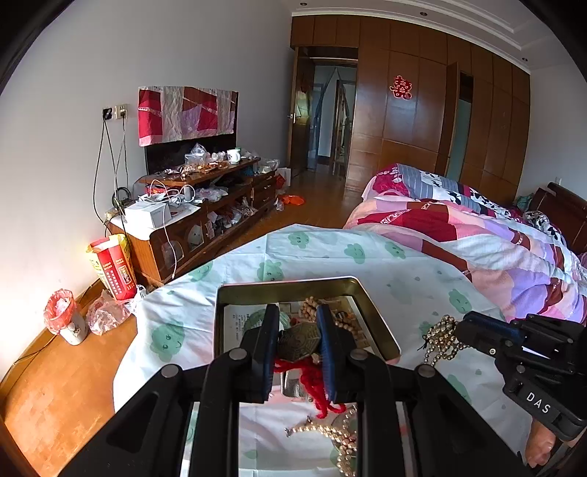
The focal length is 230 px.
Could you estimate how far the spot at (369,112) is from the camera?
about 2404 millimetres
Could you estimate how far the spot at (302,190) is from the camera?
about 2852 millimetres
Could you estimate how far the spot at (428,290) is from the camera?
about 368 millimetres
